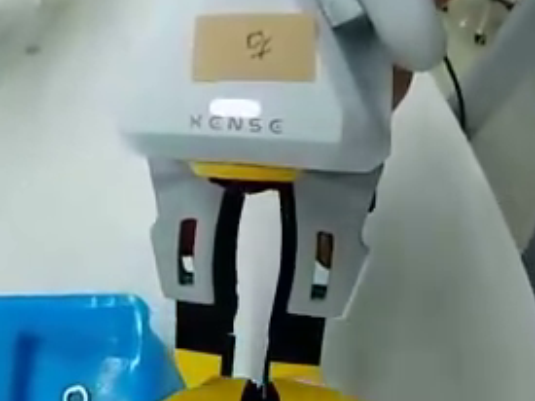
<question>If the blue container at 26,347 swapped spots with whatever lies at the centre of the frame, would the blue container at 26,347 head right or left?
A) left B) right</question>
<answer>B</answer>
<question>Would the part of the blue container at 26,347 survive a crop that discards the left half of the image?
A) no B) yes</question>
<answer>A</answer>
